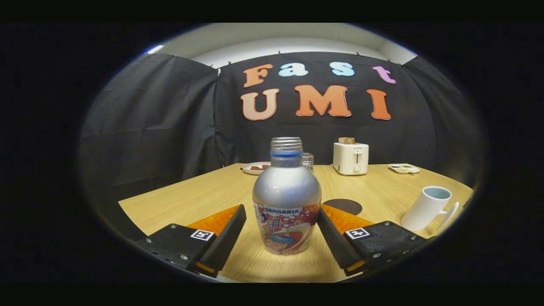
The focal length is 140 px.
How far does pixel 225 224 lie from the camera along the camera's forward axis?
102mm

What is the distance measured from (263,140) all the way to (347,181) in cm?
56.0

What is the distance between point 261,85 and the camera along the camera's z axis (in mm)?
769

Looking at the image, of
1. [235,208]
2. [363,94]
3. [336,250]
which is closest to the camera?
[336,250]

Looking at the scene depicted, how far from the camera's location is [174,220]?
0.681 feet

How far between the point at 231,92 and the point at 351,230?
40.77 inches

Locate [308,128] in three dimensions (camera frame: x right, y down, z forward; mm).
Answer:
(186, -186, 729)

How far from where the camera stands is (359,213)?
0.215m

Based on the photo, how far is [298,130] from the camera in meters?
0.749

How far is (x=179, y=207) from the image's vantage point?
0.895 ft

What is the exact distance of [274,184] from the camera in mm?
118

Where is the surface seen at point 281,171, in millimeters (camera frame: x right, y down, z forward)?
(6, 13, 123)

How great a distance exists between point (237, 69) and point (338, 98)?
0.754 metres

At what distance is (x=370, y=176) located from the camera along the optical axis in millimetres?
428

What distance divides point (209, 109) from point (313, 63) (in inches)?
31.68

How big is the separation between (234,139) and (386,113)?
99.9 cm

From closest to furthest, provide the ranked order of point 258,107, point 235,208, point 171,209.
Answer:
point 235,208
point 171,209
point 258,107

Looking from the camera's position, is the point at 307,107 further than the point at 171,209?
Yes

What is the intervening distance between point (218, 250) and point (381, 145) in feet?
2.761

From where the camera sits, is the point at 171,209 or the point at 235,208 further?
the point at 171,209

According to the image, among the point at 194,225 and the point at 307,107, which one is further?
the point at 307,107

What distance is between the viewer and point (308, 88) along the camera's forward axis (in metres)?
0.675

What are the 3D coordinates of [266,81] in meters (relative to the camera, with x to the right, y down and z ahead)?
(-0.050, -0.560, 0.753)
